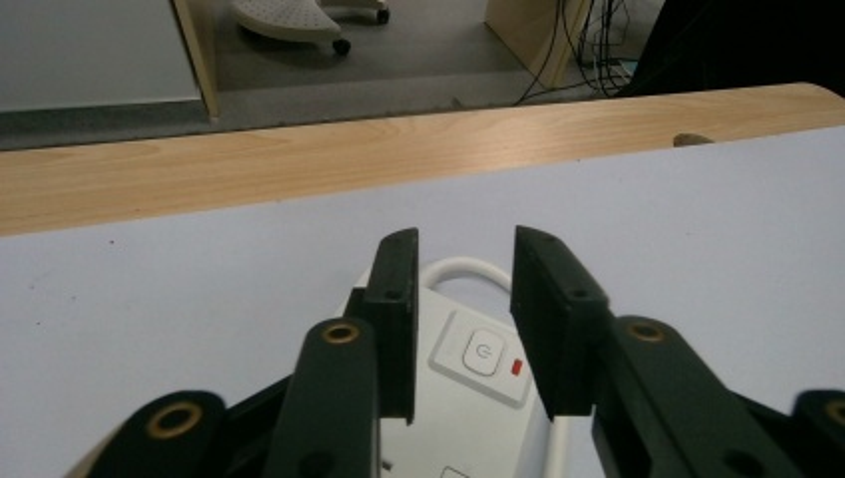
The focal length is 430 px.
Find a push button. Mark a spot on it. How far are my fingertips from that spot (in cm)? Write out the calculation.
Where the fingertips would meet: at (459, 267), depth ≈ 11.4 cm
Push button: at (481, 353), depth ≈ 16.7 cm
Ahead = object depth − fingertip depth = 16.7 − 11.4 = 5.3 cm
Right of the fingertips ≈ 1.3 cm
Down from the fingertips ≈ 3.7 cm
Straight-line distance = √(ahead² + right² + down²) = √(5.3² + 1.3² + 3.7²) = 6.6 cm
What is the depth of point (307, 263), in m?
0.219
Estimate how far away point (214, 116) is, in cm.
128.3
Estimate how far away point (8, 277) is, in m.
0.195
